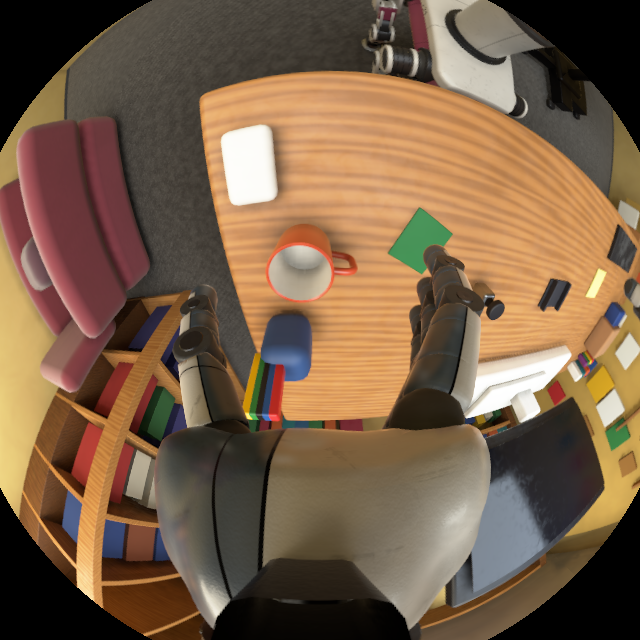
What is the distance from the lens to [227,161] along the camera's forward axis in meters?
0.225

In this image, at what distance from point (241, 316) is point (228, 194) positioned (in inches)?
47.70

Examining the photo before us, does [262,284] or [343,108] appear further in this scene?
[262,284]

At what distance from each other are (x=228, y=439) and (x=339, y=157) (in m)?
0.337

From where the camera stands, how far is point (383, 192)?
0.932ft

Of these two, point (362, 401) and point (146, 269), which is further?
point (146, 269)

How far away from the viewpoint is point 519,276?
0.363 metres

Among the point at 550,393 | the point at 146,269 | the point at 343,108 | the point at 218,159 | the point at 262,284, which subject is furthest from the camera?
the point at 550,393

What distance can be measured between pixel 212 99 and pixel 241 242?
25.5 cm

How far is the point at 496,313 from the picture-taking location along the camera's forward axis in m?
0.331

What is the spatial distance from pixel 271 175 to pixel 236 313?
1263 mm

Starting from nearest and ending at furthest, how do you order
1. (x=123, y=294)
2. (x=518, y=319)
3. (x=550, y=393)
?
(x=518, y=319)
(x=123, y=294)
(x=550, y=393)

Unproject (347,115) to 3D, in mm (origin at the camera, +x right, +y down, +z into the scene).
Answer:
(38, -284, 206)

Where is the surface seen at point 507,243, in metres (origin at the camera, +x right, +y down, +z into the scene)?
(0.391, -0.160, 0.315)

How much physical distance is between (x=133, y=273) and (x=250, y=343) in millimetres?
981

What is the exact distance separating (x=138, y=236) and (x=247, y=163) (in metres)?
1.225

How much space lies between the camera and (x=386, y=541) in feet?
0.057

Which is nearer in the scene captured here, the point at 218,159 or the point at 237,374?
the point at 218,159

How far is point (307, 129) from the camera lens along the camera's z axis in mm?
222

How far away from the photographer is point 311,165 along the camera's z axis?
0.851 feet

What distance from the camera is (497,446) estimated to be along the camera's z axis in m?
0.448

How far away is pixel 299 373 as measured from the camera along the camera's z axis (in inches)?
14.40

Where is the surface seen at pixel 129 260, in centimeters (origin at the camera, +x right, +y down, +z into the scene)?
(-106.8, -33.4, 85.8)
